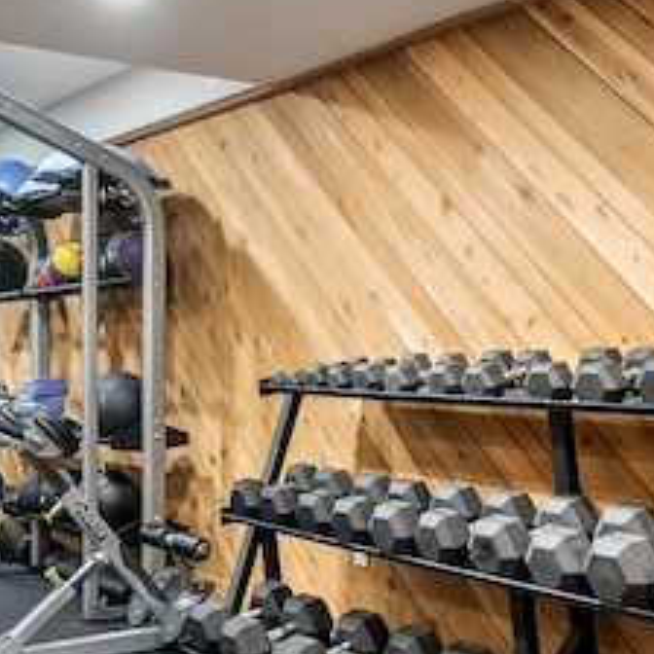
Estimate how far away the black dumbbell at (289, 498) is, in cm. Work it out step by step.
Endpoints: (290, 465), (290, 526)
Actual span ≈ 19.8 cm
Span in pixels = 526 - 465 = 61 px
Focal length ≈ 1050 px
Depth = focal length * actual span / span in pixels = 1050 * 19.8 / 61 = 340.8 cm
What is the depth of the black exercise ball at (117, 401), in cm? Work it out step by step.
Endpoints: (115, 370), (115, 440)
Actual span ≈ 30.8 cm
Span in pixels = 440 - 370 = 70 px
Depth = focal length * actual span / span in pixels = 1050 * 30.8 / 70 = 462.0 cm
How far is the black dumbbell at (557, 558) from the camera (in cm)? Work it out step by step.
Endpoints: (524, 558), (587, 558)
Actual span ≈ 15.1 cm
Span in pixels = 587 - 524 = 63 px
Depth = focal length * actual span / span in pixels = 1050 * 15.1 / 63 = 251.7 cm
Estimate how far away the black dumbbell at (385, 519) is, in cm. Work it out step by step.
Endpoints: (332, 506), (428, 505)
Actual span ≈ 28.4 cm
Span in pixels = sqrt((428 - 332)^2 + (506 - 505)^2) = 96 px
Depth = focal length * actual span / span in pixels = 1050 * 28.4 / 96 = 310.6 cm
